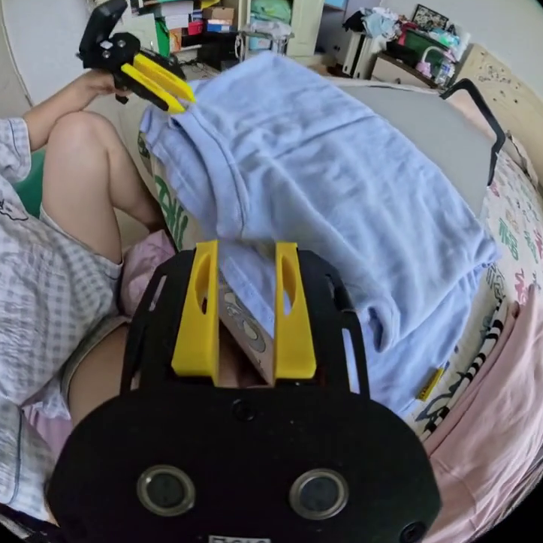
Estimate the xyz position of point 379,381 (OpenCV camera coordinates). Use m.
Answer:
(0.121, 0.123, 0.204)

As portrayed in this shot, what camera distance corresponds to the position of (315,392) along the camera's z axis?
0.175 feet

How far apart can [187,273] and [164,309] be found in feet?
0.072

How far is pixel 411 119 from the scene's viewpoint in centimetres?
43.7

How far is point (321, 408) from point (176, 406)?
0.038m

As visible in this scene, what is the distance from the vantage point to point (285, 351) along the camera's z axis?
68 millimetres

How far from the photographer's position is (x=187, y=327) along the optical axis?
0.233ft

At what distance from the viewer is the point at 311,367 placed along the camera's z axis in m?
0.065

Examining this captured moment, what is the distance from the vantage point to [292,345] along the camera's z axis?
2.76 inches

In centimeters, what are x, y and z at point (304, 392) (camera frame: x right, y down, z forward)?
(1.0, 3.3, 5.3)

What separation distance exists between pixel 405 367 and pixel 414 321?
0.056 m

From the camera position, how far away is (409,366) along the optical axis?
20.0 centimetres

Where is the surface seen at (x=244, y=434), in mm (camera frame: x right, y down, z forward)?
(-5, 40, 43)

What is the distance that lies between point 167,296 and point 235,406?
5.2cm

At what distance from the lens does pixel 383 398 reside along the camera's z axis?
201mm

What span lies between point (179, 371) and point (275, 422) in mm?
33

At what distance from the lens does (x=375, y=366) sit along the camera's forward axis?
8.10 inches
